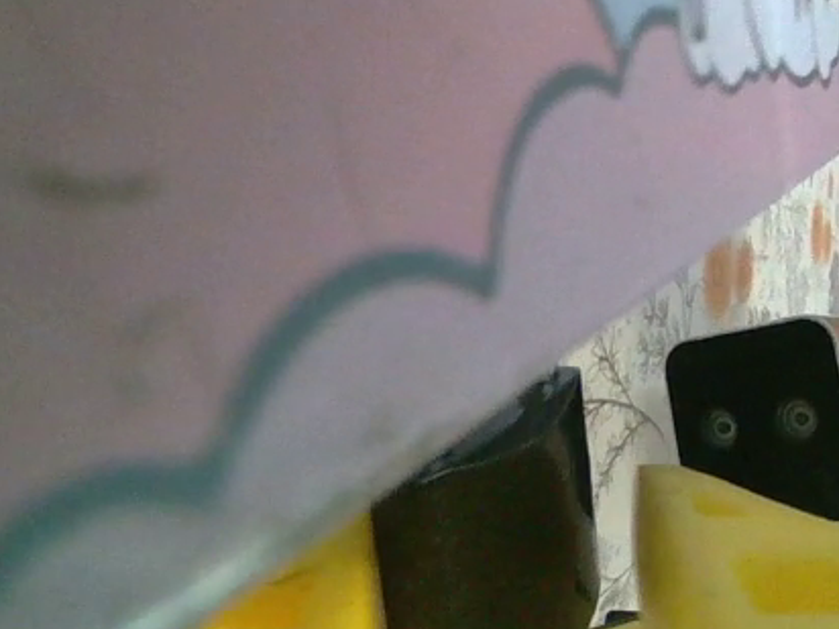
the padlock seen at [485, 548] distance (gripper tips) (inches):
0.7
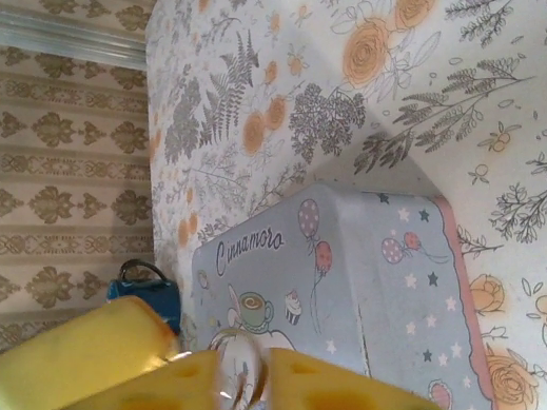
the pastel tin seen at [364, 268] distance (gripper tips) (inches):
3.4
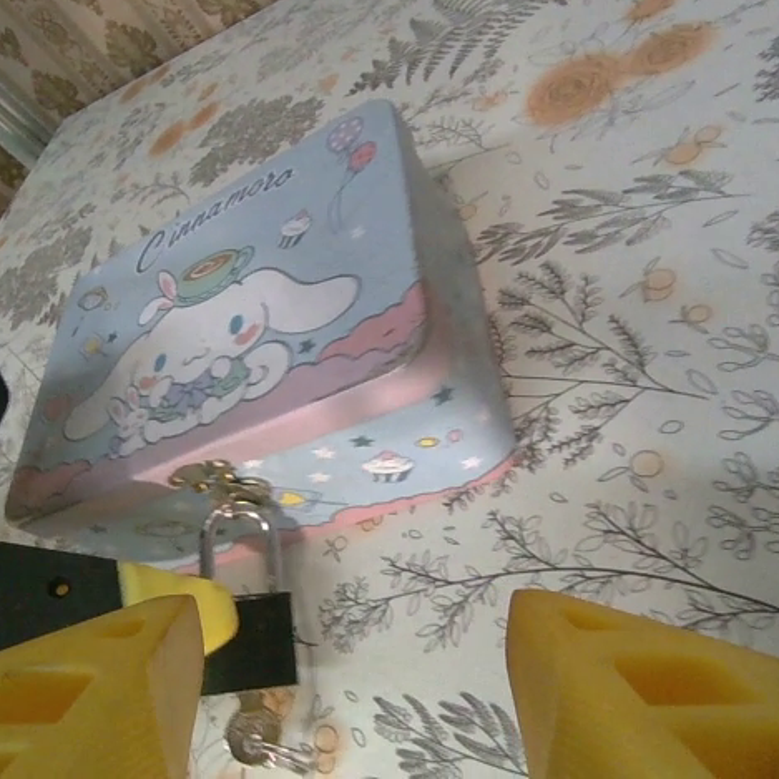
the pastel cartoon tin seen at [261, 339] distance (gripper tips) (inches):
4.8
